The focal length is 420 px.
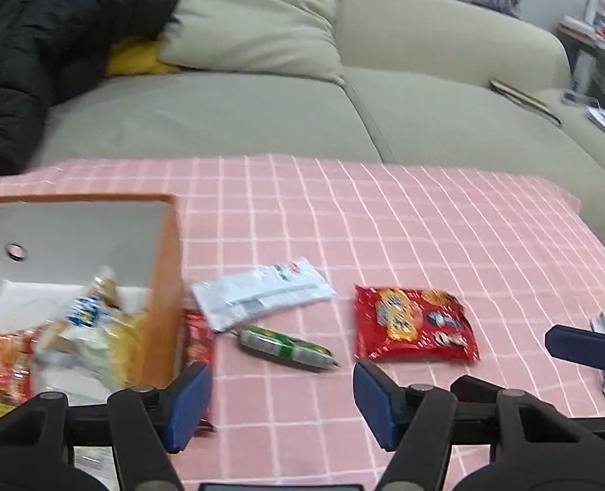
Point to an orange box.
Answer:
[161,300]

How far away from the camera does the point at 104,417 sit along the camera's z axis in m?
0.085

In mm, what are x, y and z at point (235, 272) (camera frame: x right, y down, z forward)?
(-70, 28, 438)

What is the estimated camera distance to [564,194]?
766mm

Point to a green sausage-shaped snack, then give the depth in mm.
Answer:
(288, 348), 348 mm

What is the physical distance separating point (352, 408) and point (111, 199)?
271 mm

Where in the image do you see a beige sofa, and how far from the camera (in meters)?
(420, 86), 1.051 meters

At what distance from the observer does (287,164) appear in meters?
0.643

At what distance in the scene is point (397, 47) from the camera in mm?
1169

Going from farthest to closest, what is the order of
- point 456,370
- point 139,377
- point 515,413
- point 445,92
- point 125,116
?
point 445,92 → point 125,116 → point 456,370 → point 139,377 → point 515,413

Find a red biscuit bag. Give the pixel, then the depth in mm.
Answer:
(414, 325), 381 mm

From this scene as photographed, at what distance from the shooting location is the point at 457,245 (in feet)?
1.727

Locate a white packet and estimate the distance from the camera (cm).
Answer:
(262, 291), 40.5 cm

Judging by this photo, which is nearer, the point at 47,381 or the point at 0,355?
the point at 0,355

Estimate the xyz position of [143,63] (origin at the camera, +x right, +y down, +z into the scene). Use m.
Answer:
(-0.362, -0.428, 0.858)

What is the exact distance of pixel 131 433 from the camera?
75 millimetres

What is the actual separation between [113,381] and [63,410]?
0.245 meters

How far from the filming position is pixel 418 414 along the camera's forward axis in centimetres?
8.7

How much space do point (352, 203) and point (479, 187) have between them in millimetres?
260

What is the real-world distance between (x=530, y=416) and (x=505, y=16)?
5.255 ft

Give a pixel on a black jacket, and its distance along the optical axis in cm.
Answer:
[15, 64], 53.7 cm

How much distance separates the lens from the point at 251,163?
2.041 feet

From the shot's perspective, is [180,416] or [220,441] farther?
[220,441]
